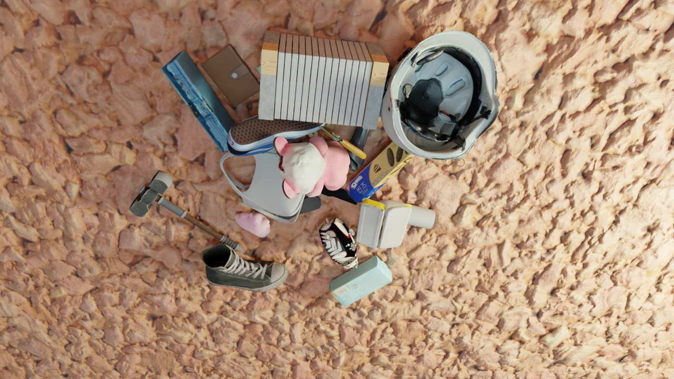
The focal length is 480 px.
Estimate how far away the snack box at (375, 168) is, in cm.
118.1
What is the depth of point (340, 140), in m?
1.047
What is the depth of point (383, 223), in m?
1.234
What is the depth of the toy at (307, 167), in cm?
109.8
